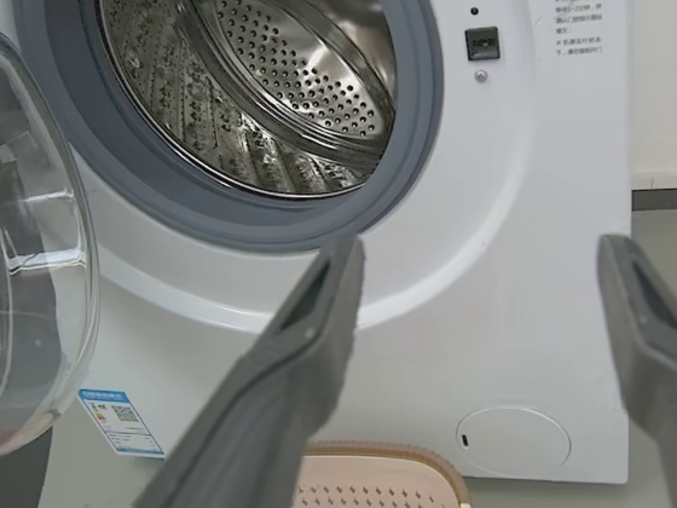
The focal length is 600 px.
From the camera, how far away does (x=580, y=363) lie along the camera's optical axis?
502mm

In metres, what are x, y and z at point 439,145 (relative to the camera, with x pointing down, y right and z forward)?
(-0.083, 0.075, 0.449)

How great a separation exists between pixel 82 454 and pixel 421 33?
2.451 feet

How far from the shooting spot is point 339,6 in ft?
2.62

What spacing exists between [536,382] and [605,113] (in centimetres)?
26.6

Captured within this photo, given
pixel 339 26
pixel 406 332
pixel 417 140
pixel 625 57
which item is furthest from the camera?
pixel 339 26

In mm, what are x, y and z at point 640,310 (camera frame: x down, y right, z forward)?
(9, 46, 86)

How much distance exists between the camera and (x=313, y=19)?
2.669ft

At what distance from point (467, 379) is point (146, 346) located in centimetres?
33.0

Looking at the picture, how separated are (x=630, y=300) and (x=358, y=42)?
782mm

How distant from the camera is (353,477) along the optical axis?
57.9 centimetres

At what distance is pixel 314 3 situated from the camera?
0.80 metres

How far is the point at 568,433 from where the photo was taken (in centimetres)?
55.6

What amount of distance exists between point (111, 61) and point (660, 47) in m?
0.76

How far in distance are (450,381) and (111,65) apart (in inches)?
16.63

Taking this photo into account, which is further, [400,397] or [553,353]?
[400,397]

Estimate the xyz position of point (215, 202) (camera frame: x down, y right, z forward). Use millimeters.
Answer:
(-49, -112, 593)

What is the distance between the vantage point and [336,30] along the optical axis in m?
0.81

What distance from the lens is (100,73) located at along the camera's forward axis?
57.3 cm

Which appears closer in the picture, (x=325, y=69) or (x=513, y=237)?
(x=513, y=237)

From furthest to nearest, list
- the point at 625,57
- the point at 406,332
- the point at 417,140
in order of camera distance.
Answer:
1. the point at 406,332
2. the point at 417,140
3. the point at 625,57

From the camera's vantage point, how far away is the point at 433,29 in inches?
15.88

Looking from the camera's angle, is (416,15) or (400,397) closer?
(416,15)
